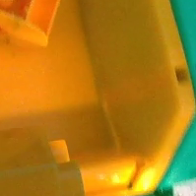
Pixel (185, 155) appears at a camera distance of 20.3 centimeters.
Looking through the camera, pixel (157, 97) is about 18.8 centimeters away.
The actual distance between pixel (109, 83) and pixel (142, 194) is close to 6.5 centimeters.
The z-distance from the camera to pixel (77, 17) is 24.5 centimeters.
